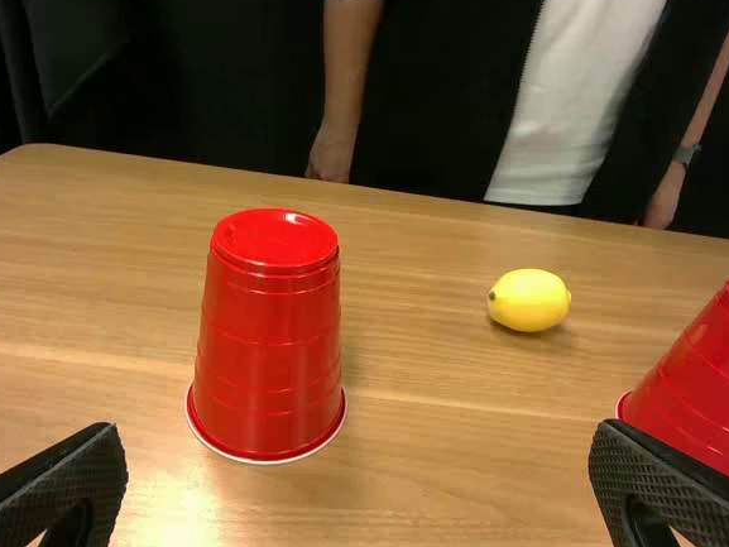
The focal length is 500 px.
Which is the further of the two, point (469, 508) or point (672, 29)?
point (672, 29)

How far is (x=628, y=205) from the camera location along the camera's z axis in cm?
66.7

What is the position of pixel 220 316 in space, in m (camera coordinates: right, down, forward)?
(-0.068, 0.020, 0.231)

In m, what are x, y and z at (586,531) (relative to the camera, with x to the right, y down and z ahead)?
(0.115, 0.134, 0.253)

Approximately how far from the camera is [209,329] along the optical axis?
0.786 feet

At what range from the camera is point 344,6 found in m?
0.57

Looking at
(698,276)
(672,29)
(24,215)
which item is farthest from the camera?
(672,29)

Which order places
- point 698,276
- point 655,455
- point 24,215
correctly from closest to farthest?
point 655,455 → point 24,215 → point 698,276

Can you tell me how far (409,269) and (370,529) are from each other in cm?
25.9

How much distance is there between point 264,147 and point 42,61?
0.932 feet

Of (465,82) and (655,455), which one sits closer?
(655,455)

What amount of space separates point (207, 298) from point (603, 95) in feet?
1.82

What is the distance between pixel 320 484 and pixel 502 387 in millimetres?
149

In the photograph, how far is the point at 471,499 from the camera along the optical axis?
0.853ft

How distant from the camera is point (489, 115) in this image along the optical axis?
1.982 ft

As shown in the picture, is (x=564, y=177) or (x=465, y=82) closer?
(x=465, y=82)

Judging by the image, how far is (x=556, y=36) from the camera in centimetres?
56.2

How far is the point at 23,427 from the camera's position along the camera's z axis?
25.5cm

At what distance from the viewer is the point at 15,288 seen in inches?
13.84

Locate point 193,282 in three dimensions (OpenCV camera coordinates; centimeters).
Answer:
(-13.6, 0.7, 39.0)

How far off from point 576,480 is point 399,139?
0.46 metres

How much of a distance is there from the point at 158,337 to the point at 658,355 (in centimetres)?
38.3

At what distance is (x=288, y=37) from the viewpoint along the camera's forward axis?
1.927ft
